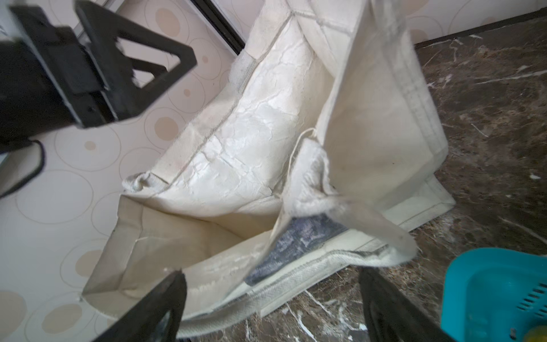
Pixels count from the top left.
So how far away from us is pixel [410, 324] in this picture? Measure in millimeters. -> about 61 mm
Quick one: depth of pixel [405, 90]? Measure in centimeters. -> about 12.4 cm
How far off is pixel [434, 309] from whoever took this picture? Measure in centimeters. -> about 22.5 cm
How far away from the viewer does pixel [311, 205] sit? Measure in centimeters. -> about 9.2 cm
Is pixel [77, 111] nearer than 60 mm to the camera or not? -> nope
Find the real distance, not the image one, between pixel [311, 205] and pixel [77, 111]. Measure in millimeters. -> about 157 mm
